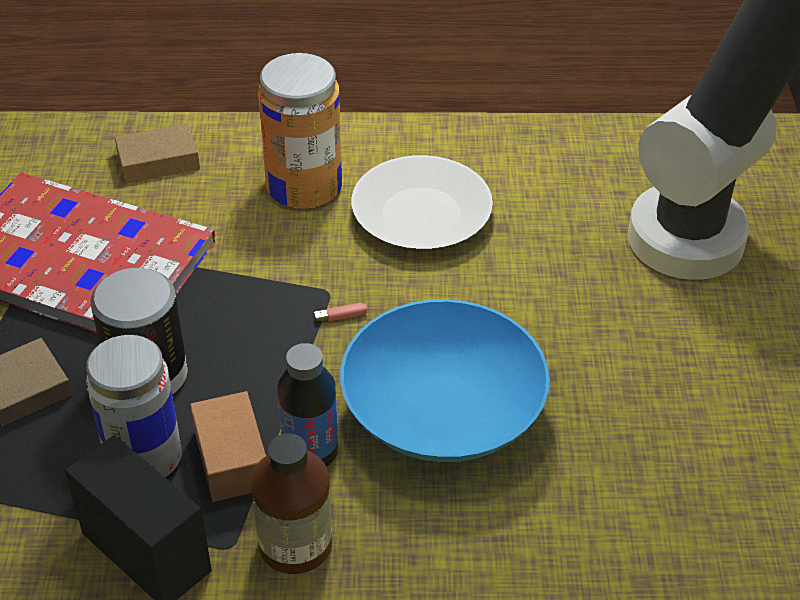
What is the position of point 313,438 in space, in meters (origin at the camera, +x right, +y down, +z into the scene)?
(-0.074, 0.119, 1.145)

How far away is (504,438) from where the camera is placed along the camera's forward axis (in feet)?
3.866

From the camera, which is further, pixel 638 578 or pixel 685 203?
pixel 685 203

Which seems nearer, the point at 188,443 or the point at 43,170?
the point at 188,443

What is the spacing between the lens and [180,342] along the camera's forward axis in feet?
3.971

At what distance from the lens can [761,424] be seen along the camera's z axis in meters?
1.217

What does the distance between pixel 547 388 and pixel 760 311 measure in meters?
0.272

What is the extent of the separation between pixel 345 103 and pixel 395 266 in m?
1.470

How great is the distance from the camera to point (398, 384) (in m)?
1.242

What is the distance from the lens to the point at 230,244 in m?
1.381

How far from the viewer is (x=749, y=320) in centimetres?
131.0

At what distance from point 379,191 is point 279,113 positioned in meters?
0.155

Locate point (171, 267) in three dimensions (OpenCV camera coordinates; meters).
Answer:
(-0.227, -0.032, 1.329)

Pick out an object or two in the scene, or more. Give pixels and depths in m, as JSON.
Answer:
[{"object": "plate", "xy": [422, 201], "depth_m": 1.424}, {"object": "book", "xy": [84, 246], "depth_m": 1.350}]

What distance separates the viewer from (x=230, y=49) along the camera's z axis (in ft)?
9.547

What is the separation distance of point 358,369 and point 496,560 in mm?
222

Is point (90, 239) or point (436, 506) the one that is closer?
point (436, 506)

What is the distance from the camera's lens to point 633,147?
4.911ft
